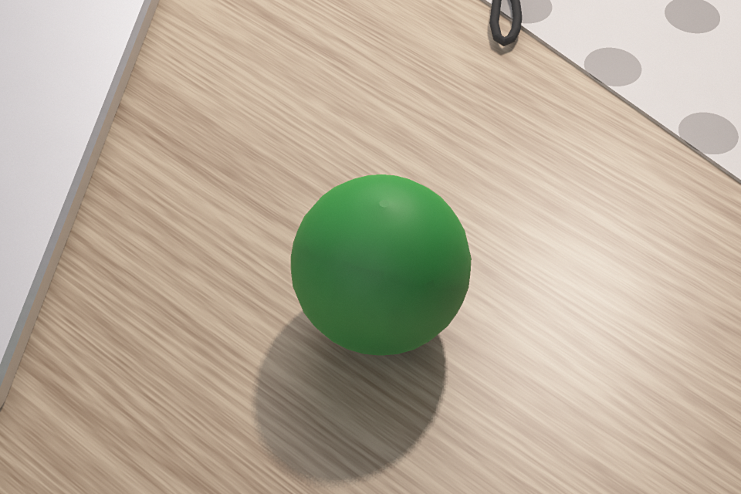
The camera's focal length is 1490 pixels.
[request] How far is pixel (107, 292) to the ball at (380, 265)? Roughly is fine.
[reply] 11 cm
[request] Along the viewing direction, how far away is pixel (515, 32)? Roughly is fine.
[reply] 58 cm
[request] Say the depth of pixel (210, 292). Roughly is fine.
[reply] 50 cm
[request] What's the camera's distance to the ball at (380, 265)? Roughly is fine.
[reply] 44 cm
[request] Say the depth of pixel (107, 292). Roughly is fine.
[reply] 49 cm
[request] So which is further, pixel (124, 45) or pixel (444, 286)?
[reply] pixel (124, 45)
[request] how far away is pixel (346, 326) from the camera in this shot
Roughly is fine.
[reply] 45 cm
